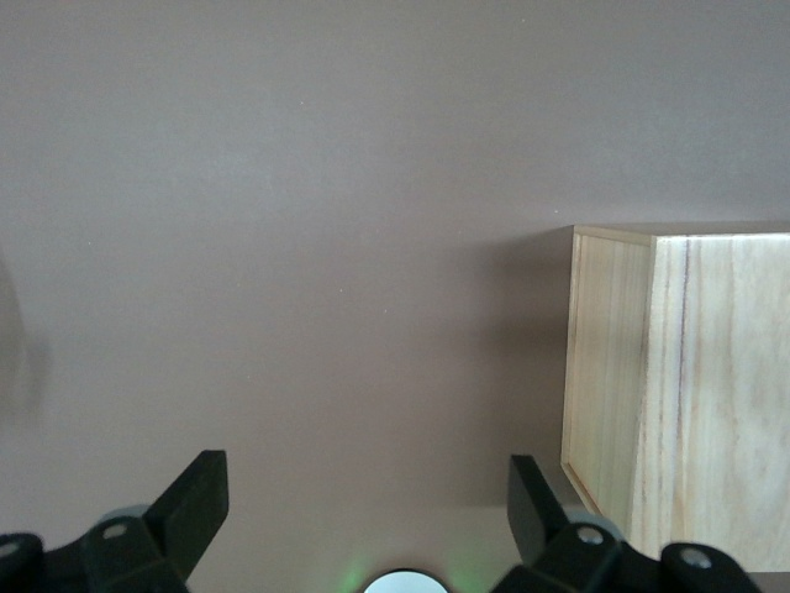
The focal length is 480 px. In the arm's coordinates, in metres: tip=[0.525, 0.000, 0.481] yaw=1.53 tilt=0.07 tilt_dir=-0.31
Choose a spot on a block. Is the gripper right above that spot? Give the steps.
Block: at (675, 423)
Spot straight below the gripper: (398, 291)
Error right in the picture ~ 0.266 m
Error up in the picture ~ -0.103 m
Picture right, in the arm's axes = (cos(yaw), sin(yaw)) = (cos(1.53), sin(1.53)) = (0.041, 0.999)
Picture up, in the arm's axes = (-sin(yaw), cos(yaw)) = (-0.999, 0.041)
Move = error right * picture right + error up * picture up = 0.266 * (0.041, 0.999) + (-0.103) * (-0.999, 0.041) = (0.114, 0.262) m
Target = tip + move = (0.525, 0.000) + (0.114, 0.262) = (0.639, 0.262) m
Length of the move = sqrt(0.114**2 + 0.262**2) = 0.286 m
Lined up (within 0.02 m)? 0.286 >= 0.02, so no
